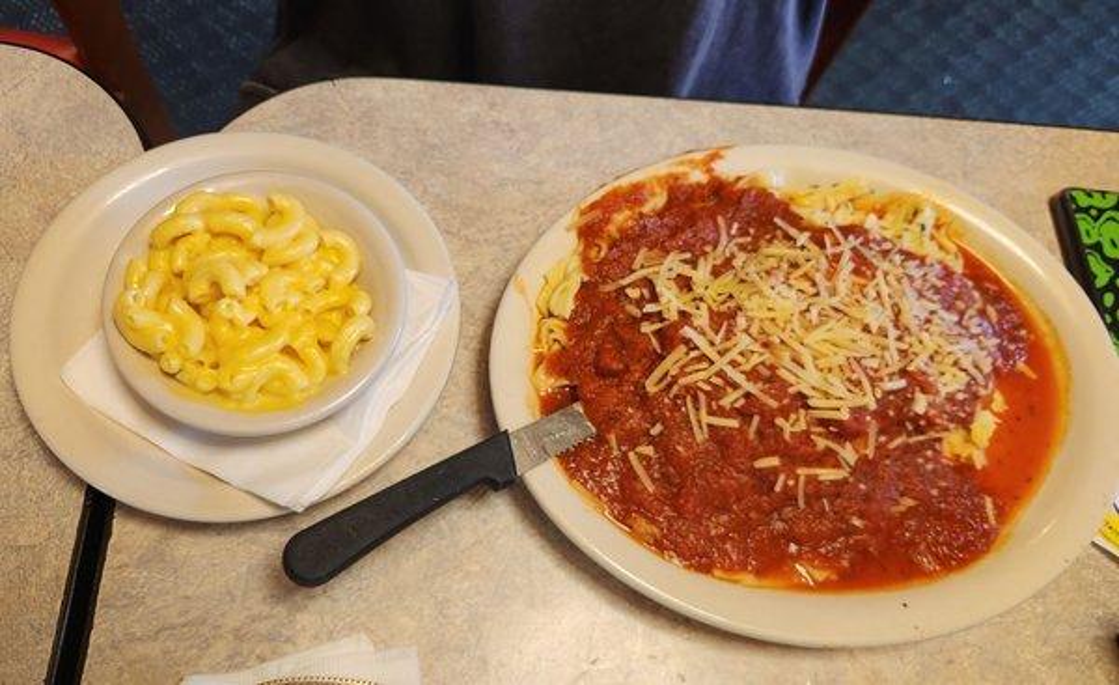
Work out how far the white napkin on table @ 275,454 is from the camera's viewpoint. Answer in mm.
517 mm
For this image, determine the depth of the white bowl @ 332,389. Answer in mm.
516 mm
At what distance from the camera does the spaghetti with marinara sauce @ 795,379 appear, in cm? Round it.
55 cm
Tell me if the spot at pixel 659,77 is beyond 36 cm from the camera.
yes
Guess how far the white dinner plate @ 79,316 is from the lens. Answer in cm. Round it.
55 cm
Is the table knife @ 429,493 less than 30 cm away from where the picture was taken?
no
